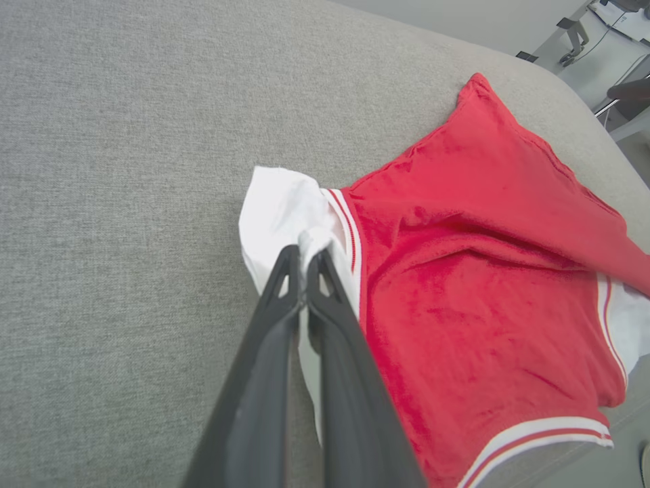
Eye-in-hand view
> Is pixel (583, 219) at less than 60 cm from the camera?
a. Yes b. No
a. Yes
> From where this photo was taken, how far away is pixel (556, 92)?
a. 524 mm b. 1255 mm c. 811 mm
a. 524 mm
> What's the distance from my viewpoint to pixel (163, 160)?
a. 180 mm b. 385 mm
a. 180 mm
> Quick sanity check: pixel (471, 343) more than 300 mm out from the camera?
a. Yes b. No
b. No
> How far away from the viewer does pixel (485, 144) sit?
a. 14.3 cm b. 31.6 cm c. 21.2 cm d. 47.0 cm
b. 31.6 cm
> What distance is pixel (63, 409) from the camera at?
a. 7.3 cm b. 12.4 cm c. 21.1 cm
b. 12.4 cm
